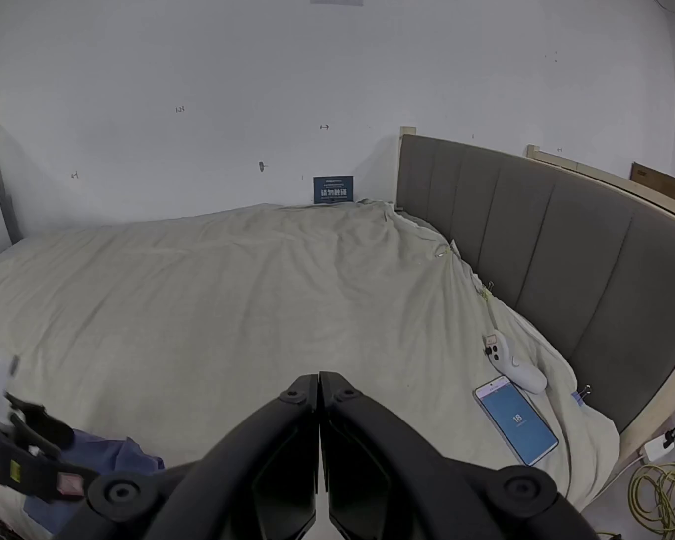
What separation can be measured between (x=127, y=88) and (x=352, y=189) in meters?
1.133

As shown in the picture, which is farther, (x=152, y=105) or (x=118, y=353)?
(x=152, y=105)

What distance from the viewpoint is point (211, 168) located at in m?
1.075

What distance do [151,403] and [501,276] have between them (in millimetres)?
692

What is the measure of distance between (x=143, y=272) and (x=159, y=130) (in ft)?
2.322

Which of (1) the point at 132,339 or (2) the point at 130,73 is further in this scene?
(2) the point at 130,73

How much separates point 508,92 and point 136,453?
1.821m

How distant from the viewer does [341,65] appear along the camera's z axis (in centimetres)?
95.8

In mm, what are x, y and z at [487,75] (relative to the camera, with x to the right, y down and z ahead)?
(757, -936, 1037)

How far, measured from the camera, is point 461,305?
1.750 ft

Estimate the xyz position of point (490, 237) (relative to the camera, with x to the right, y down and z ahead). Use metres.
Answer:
(0.344, -0.068, 0.572)

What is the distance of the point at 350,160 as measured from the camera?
1.170m

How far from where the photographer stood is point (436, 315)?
1.690ft

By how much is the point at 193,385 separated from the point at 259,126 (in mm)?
1013

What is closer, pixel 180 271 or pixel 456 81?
pixel 180 271

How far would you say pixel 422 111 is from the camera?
1102 millimetres

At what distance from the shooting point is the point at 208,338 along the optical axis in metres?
0.471

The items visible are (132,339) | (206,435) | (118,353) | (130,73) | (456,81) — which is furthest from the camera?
(456,81)

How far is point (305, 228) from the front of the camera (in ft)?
2.974

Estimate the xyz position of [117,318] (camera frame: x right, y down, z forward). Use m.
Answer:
(-0.474, 0.112, 0.484)

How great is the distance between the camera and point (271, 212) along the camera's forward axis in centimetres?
107.7

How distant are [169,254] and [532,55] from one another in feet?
6.354

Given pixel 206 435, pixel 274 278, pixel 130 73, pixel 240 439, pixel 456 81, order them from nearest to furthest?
pixel 240 439, pixel 206 435, pixel 274 278, pixel 130 73, pixel 456 81
